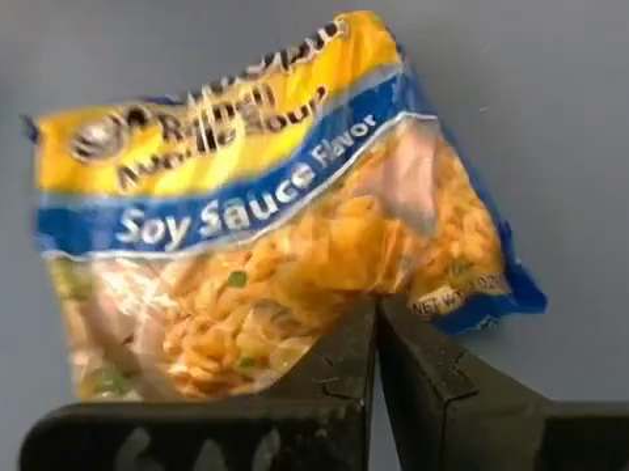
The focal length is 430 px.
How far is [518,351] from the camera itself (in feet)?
0.38

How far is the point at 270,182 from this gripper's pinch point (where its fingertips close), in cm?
4.3

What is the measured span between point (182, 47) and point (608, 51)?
6.68 inches

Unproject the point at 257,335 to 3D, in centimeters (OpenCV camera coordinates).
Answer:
(-1.3, 2.4, 10.1)

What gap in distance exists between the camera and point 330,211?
107 mm

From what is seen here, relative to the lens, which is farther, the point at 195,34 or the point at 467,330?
the point at 195,34

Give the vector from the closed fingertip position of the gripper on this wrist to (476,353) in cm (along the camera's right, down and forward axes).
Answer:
(3.0, 1.4, 1.0)

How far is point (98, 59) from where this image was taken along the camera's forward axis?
7.58 inches

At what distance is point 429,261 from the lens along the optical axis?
4.05 inches

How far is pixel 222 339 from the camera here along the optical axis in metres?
0.10

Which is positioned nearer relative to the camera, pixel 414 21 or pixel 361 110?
pixel 361 110

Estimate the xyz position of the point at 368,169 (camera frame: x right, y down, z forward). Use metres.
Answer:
(0.014, -0.017, 0.111)

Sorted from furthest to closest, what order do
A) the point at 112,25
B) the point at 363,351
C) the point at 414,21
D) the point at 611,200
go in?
the point at 112,25 > the point at 414,21 > the point at 611,200 > the point at 363,351

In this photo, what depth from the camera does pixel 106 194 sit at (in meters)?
0.12

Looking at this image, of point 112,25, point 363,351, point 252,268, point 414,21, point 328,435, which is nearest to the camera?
point 328,435

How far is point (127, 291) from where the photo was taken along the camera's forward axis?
0.353ft

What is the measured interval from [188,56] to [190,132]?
79 mm

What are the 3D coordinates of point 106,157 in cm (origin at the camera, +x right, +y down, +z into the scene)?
(-5.9, -2.2, 12.5)

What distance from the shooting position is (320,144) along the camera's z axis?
0.375 ft

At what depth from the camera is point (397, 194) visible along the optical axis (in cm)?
10.8

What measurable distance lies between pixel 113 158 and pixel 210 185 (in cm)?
3.3

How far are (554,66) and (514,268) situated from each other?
91mm

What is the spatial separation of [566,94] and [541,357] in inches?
3.69

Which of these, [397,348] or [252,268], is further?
[252,268]

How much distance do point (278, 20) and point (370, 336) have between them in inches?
6.10

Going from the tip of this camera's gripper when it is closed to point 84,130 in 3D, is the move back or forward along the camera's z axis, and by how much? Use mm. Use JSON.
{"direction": "forward", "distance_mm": 20}

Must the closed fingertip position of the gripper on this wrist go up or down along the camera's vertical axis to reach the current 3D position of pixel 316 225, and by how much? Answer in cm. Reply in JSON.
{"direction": "up", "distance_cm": 2.2}
